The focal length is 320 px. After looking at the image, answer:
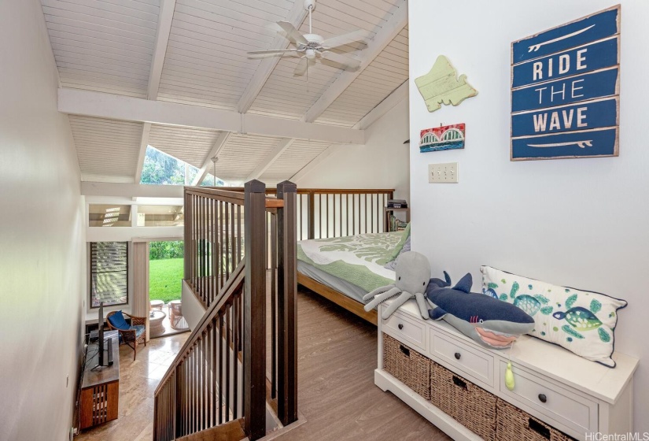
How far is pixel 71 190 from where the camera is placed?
4777 millimetres

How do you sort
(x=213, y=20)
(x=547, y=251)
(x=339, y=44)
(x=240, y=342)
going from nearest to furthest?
(x=547, y=251)
(x=240, y=342)
(x=339, y=44)
(x=213, y=20)

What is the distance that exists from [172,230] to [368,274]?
6467mm

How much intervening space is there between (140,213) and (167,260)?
2.29 metres

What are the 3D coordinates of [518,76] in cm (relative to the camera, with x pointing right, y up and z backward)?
(86, 64, -143)

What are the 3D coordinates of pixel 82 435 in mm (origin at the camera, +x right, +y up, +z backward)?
(-3721, -3315, -4973)

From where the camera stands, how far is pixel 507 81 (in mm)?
1493

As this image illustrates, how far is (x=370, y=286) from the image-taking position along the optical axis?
2.19 m

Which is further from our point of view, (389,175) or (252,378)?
(389,175)

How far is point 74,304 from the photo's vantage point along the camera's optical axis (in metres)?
5.10

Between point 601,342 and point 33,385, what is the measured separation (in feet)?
11.1

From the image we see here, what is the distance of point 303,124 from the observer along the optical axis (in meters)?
5.82

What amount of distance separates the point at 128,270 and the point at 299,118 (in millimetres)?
5836

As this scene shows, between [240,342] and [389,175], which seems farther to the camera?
[389,175]

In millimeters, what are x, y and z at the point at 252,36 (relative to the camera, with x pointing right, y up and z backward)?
(-886, 2273, -3994)

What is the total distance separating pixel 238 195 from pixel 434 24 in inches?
57.5

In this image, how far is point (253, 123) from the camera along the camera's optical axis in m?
5.33

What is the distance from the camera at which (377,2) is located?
3.78 m

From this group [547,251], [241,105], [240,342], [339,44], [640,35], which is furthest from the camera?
[241,105]

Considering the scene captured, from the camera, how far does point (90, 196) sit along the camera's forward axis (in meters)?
6.84

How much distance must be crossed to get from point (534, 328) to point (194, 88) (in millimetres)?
4945

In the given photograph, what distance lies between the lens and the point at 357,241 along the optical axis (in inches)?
144
